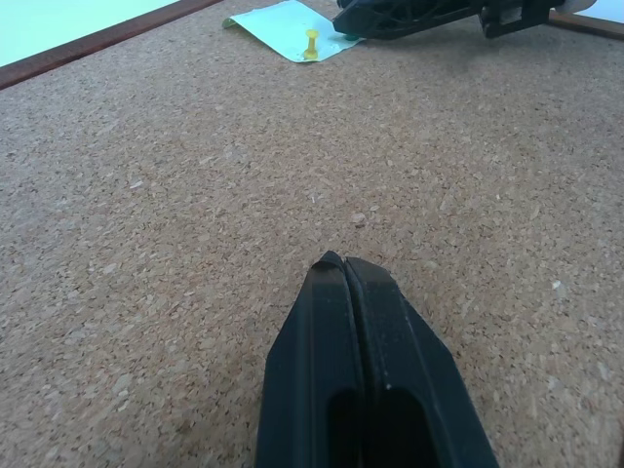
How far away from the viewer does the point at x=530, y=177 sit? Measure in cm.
about 13.2 cm
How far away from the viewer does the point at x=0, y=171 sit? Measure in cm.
about 13.8 cm
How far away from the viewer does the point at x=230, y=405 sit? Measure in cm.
about 8.5 cm
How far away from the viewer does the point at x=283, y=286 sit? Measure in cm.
about 10.5 cm
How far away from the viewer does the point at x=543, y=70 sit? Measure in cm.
about 18.2 cm
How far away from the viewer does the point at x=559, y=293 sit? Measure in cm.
about 10.2 cm
